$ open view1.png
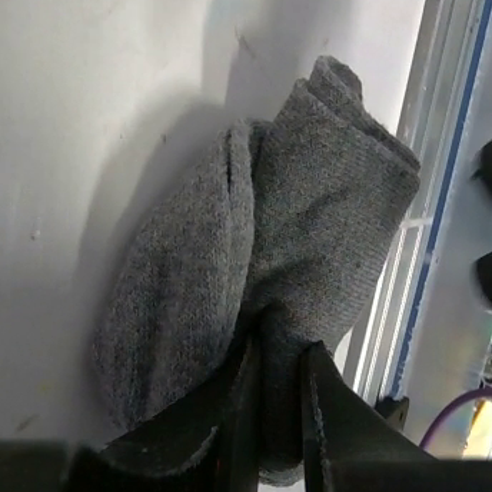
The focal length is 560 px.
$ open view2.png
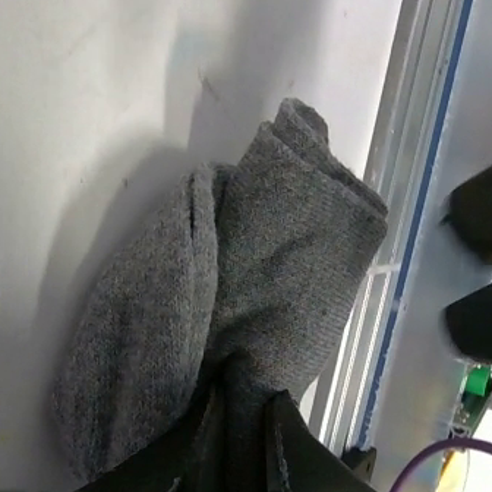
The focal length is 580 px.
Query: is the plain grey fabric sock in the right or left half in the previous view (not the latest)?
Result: left
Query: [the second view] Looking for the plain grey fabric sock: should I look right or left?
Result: left
